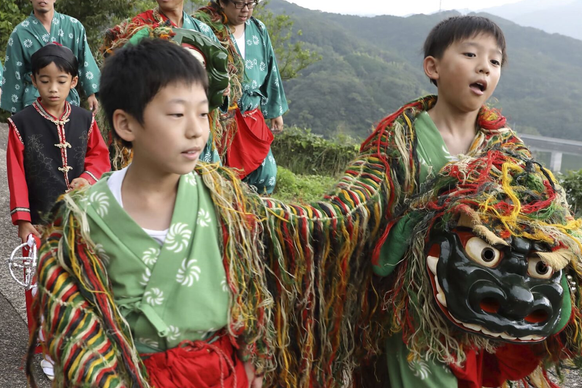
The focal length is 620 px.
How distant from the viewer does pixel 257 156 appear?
4419 millimetres

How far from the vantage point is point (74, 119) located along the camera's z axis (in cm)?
331

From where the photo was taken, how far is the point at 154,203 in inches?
63.5

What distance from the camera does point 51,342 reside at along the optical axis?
140 centimetres

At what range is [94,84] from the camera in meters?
4.60

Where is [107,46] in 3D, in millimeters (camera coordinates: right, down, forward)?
(-1186, -956, 4053)

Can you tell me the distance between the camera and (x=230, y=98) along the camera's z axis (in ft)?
13.1

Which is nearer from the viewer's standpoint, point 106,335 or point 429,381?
point 106,335

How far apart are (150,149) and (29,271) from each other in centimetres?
197

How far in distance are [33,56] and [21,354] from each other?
1.61 metres

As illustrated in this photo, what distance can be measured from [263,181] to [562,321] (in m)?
3.16

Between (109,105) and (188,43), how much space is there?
3.87 feet

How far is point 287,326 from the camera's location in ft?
6.08

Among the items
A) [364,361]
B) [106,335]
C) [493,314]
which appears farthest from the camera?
[364,361]

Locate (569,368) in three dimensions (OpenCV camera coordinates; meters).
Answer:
(0.97, 0.61, 2.17)

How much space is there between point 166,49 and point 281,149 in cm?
966

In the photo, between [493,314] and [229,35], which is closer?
[493,314]

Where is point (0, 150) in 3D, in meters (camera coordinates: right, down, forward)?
(-4.13, -0.62, 8.98)

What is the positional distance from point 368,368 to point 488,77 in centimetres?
108

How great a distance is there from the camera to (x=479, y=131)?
2.15 metres

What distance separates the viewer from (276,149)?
11.3m

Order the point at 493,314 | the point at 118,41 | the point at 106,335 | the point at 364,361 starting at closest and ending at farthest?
the point at 106,335 → the point at 493,314 → the point at 364,361 → the point at 118,41
